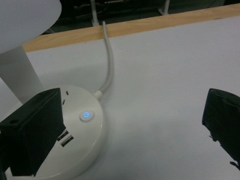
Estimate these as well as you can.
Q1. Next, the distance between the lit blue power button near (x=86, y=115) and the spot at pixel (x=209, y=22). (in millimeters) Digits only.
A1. 363

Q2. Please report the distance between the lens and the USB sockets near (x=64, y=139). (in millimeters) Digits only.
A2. 163

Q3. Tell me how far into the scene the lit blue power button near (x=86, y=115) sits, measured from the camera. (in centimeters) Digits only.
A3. 18.3

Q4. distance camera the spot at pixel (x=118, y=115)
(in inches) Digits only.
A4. 8.5

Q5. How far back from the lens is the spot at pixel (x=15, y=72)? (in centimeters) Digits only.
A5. 11.4

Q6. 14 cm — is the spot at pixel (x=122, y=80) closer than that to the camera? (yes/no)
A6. No.

